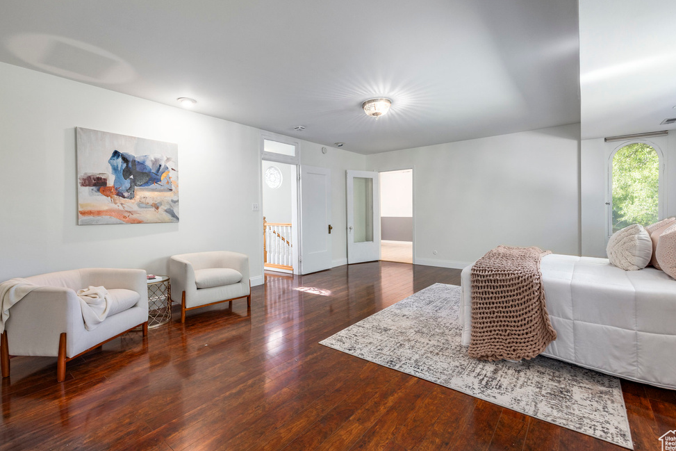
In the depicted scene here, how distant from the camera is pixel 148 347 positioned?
270 cm

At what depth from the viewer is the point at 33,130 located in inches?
112

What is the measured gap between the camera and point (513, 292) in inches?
88.9

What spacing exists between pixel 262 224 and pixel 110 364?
2911mm

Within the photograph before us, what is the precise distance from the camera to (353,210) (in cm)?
685

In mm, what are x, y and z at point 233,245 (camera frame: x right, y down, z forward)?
(-1573, 303, 4608)

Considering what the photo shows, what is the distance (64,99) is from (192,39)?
1703mm

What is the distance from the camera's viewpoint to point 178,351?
2.60 m

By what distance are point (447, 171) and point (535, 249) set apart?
3.10 m

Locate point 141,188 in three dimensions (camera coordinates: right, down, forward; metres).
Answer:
(-2.30, -0.43, 3.55)

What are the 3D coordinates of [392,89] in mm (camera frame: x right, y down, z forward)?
(607, -1530, 3445)

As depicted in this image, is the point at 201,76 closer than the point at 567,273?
No

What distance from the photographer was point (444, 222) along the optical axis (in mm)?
6315

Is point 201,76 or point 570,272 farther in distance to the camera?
point 201,76

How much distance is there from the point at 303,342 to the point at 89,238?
99.1 inches

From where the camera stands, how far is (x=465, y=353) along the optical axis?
249 cm

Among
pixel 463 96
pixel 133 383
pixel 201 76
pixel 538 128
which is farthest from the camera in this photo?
pixel 538 128

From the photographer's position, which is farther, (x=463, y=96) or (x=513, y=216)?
(x=513, y=216)

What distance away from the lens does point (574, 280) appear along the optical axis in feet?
7.18

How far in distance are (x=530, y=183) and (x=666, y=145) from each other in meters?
1.73

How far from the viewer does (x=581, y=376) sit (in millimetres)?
2127

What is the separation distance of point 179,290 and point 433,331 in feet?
8.98

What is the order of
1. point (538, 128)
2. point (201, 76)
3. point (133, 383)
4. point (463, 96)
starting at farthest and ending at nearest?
point (538, 128)
point (463, 96)
point (201, 76)
point (133, 383)
